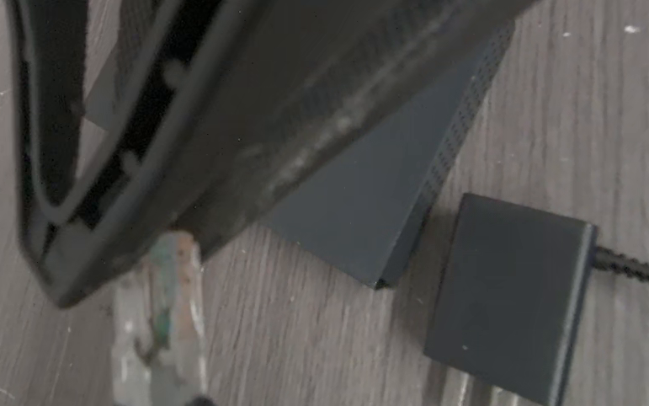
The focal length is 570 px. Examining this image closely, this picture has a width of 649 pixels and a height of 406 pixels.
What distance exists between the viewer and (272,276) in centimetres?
23.8

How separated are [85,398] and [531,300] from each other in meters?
0.18

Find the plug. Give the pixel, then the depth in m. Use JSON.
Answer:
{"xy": [162, 321], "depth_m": 0.078}

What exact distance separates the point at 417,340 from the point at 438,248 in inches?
1.21

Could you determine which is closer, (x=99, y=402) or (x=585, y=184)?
(x=585, y=184)

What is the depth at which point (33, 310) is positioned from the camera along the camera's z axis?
0.886 feet

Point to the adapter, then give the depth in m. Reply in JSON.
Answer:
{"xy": [508, 312], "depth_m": 0.189}

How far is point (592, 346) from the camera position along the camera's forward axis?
206 mm

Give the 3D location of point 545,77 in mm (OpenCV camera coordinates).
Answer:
(74, -44, 227)

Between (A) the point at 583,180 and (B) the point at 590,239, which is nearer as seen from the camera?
(B) the point at 590,239

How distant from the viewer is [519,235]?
0.19 meters

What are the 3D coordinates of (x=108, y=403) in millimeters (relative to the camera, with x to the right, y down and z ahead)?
(-95, 82, 246)

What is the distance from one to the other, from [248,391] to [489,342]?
9.0 centimetres

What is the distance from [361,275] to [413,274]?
2.8 centimetres

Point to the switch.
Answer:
(398, 171)

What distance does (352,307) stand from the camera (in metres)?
0.23

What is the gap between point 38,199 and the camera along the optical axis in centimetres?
7.9

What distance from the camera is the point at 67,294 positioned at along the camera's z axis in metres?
0.08

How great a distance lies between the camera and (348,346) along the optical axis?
22.4 centimetres
